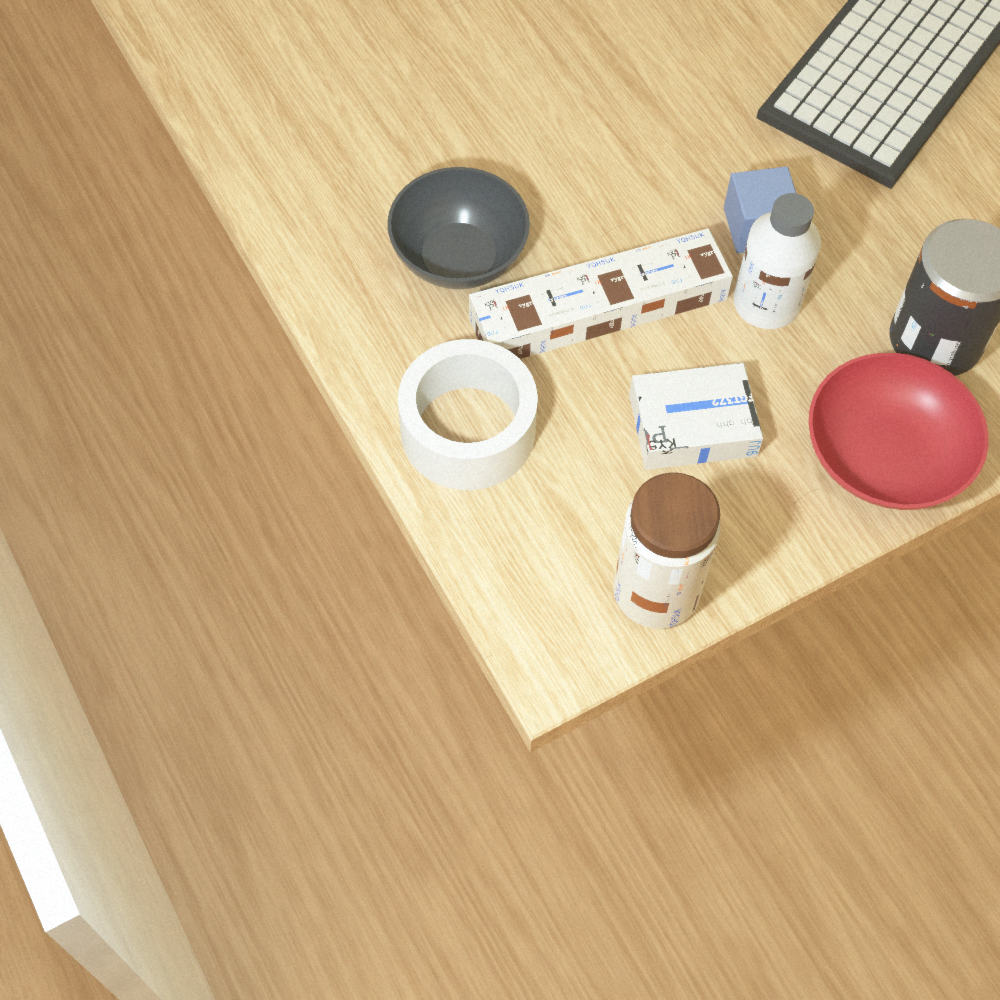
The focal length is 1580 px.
is the can at (x=951, y=296) closer than 2 m to the camera
Format: JSON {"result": true}
What depth does the camera see the spot at pixel (x=44, y=363) at? Measure in metres. Format: JSON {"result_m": 2.06}
Measure the straight-line distance from the spot at pixel (x=44, y=363) to the jar at (x=666, y=550). Measure in metres. Format: JSON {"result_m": 1.28}
Depth to the spot at pixel (x=665, y=235), please. Measure in metres. Format: JSON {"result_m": 1.28}
I need to know if the jar at (x=666, y=550) is closer than 2 m to the camera. Format: JSON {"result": true}
Tell me how far it is between the spot at pixel (x=57, y=256) and the bowl at (x=898, y=431). Measure in metres. Format: JSON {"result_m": 1.33}
What's the camera's distance to the spot at pixel (x=969, y=9)? Measure in metres. Format: JSON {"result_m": 1.38}
